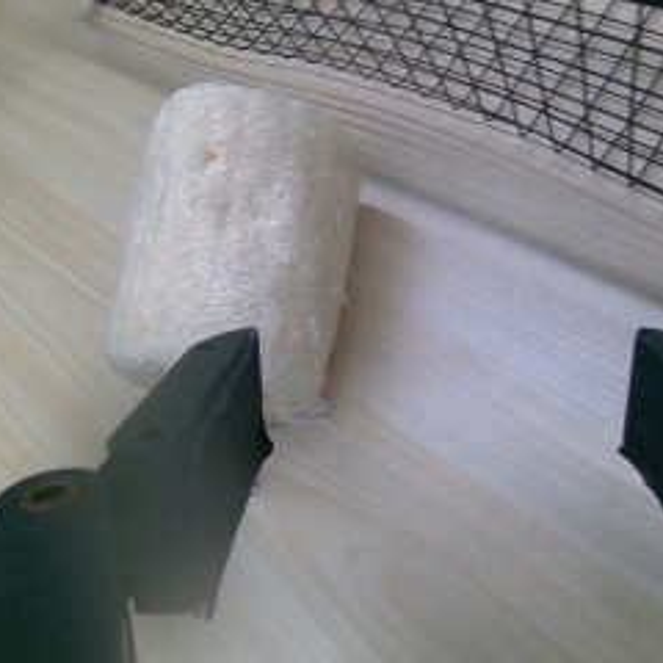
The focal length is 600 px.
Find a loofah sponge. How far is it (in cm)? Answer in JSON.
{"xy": [247, 197], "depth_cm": 15.3}
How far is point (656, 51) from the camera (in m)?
0.183
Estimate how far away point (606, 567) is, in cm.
14.6
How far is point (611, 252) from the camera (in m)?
0.172
